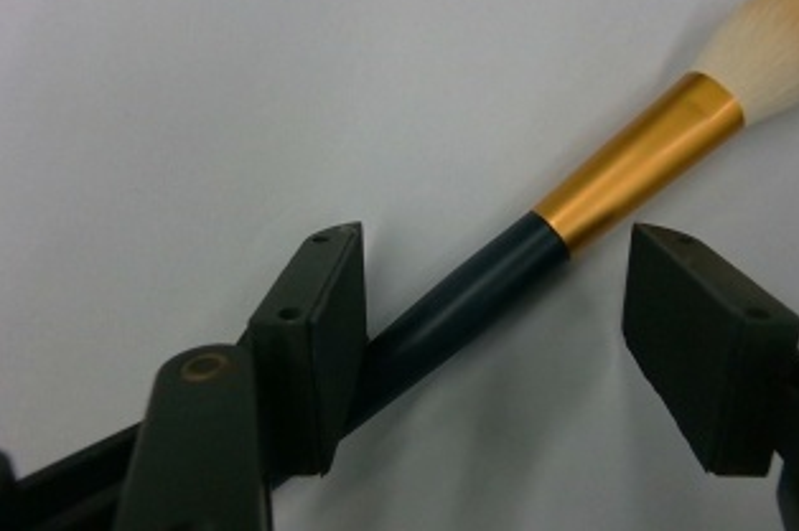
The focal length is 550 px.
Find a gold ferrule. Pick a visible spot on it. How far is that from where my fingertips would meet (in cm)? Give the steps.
Where the fingertips would meet: pixel (500, 262), depth ~ 11.4 cm
Gold ferrule: pixel (690, 120), depth ~ 11.7 cm
Forward = object depth - fingertip depth = 11.7 - 11.4 = 0.3 cm
Right of the fingertips ~ 4.1 cm
Down from the fingertips ~ -3.0 cm
Distance = sqrt(forward**2 + right**2 + down**2) = sqrt(0.3**2 + 4.1**2 + (-3.0)**2) = 5.1 cm
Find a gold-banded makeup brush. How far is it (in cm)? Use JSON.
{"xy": [769, 59], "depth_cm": 11.9}
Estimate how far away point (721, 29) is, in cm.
12.8
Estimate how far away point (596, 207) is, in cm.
11.3
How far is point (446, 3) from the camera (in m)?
0.132
